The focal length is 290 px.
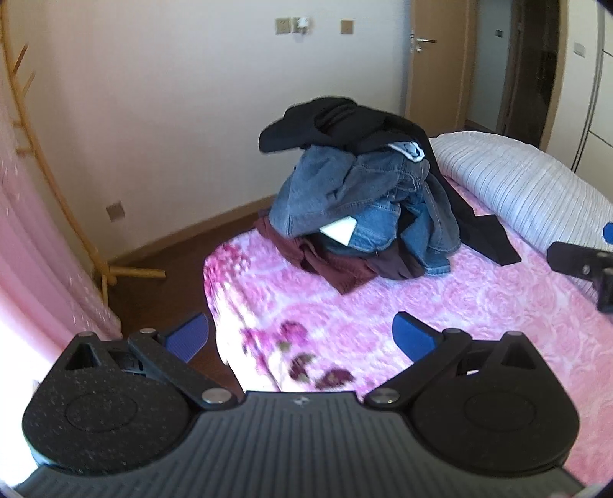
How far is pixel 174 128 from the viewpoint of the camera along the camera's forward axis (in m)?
1.214

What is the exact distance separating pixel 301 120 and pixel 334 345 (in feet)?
1.346

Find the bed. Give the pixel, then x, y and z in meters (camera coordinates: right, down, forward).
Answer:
(478, 306), at (0.398, 0.125, 0.555)

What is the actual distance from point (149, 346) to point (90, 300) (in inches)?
47.83

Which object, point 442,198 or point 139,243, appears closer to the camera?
point 442,198

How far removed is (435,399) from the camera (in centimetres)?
5.7

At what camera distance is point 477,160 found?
0.804 metres

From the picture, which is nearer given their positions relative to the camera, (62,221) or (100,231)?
(62,221)

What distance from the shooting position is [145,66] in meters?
0.942

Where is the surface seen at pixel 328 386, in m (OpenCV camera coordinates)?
(0.042, 0.234, 0.456)

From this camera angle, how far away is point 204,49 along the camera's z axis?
103.7cm

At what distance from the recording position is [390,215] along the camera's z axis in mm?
526

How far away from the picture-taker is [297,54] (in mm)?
1270

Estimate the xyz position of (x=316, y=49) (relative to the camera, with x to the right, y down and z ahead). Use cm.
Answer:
(6.5, -112.4, 129.8)

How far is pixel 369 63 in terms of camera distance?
1491 millimetres

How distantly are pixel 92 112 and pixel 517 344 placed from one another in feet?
4.951

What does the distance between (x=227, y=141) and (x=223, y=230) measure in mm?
541

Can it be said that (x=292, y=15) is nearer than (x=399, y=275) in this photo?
No
